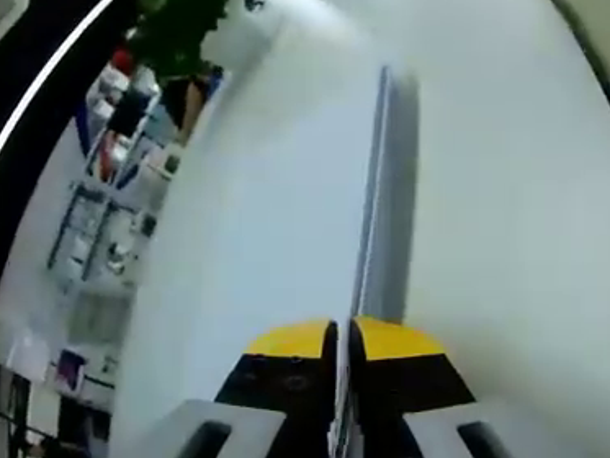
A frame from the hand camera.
For the log: distance between the spot at <64, 231> and the white table @ <519, 216>?
Answer: 541.2cm
For the spot at <571, 139> and the spot at <182, 267>, which is farther from the camera?
Answer: the spot at <182, 267>
Which is more close to camera, the spot at <64, 231> or the white table @ <519, 216>?
Answer: the white table @ <519, 216>
Determine whether the spot at <113, 190> is positioned at a distance of less than 200cm from the camera.
Answer: no
Is the spot at <224, 157> at a shallower depth than the spot at <125, 72>?
Answer: yes
